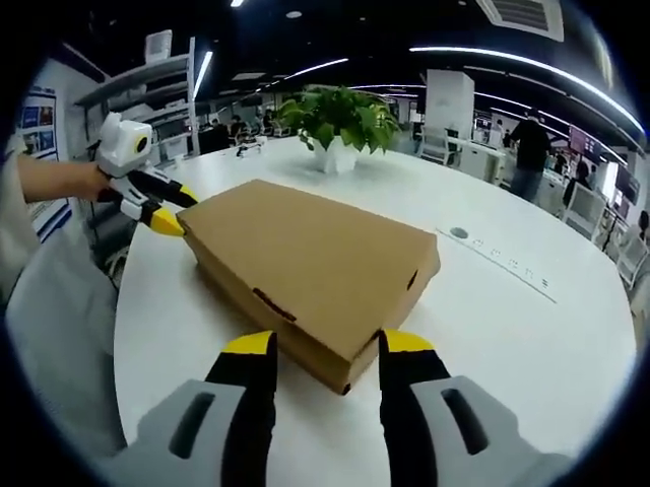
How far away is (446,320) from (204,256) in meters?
0.283

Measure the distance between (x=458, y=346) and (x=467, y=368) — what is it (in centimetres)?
3.0

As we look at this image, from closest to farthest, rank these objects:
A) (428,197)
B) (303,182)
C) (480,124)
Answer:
(428,197)
(303,182)
(480,124)

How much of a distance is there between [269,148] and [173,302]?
1.200 m

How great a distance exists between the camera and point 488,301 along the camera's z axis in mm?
221

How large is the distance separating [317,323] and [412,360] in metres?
0.057

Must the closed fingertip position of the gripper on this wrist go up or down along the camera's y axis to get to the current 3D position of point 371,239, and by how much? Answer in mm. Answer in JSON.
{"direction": "up", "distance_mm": 55}

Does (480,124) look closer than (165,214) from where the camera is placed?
No

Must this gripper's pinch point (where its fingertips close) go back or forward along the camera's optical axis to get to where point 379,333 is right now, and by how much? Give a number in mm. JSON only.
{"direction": "back", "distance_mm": 20}

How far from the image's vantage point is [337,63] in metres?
4.224

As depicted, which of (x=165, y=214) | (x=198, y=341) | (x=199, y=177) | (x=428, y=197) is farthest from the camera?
(x=199, y=177)

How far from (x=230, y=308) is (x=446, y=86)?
5.942 metres

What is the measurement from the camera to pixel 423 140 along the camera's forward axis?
2800 millimetres

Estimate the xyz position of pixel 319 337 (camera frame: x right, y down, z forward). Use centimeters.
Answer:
(-0.3, 5.3, 10.8)

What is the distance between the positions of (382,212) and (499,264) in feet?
0.857

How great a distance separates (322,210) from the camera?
0.739ft

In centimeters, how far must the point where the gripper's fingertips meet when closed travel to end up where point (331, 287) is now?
2.7

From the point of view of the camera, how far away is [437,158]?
2.720 m

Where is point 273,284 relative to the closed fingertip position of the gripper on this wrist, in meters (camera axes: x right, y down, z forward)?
(-0.047, -0.025, 0.014)

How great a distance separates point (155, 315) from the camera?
208 millimetres

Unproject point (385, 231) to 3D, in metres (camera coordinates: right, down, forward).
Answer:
(0.053, -0.007, 0.186)

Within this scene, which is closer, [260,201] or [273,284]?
[273,284]

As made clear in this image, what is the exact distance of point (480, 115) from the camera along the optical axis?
4083 millimetres

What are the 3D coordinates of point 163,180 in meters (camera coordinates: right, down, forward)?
(-0.241, -0.089, 0.240)

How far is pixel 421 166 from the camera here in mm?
802

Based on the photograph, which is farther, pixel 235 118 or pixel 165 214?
pixel 235 118

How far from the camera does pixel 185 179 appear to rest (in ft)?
2.572
